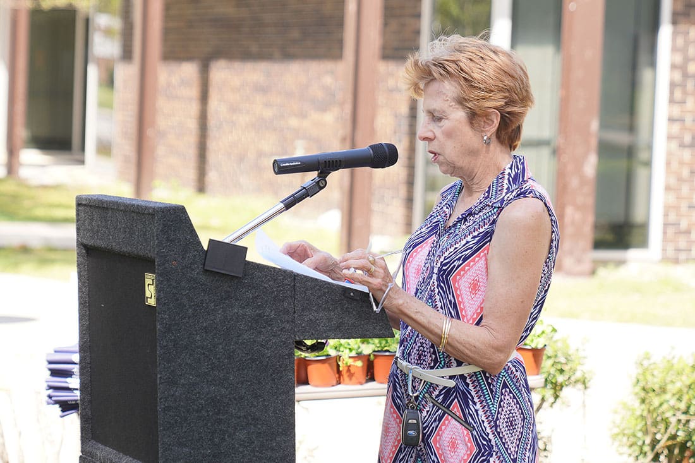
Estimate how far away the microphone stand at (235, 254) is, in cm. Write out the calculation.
Opposite edges: (205, 257), (326, 184)
Real span across the view ≈ 29.2 cm
Apparent span = √((326 - 205)² + (257 - 184)²) = 141 px
Focal length ≈ 1870 px
Distance from the camera = focal length · real span / apparent span = 1870 · 29.2 / 141 = 387.3 cm
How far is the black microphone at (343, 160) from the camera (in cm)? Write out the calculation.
Opposite edges: (273, 172), (397, 152)
Real span across the view ≈ 30.6 cm
Apparent span = √((397 - 273)² + (172 - 152)²) = 126 px
Distance from the camera = focal length · real span / apparent span = 1870 · 30.6 / 126 = 454.1 cm
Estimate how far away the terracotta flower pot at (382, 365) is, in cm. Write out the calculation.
Opposite edges: (383, 351), (383, 384)
Real span across the view ≈ 13.6 cm
Apparent span = 384 - 351 = 33 px
Distance from the camera = focal length · real span / apparent span = 1870 · 13.6 / 33 = 770.7 cm
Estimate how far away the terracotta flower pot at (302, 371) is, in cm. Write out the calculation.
Opposite edges: (299, 357), (301, 385)
Real span across the view ≈ 11.5 cm
Apparent span = √((301 - 299)² + (385 - 357)²) = 28 px
Distance from the camera = focal length · real span / apparent span = 1870 · 11.5 / 28 = 768.0 cm
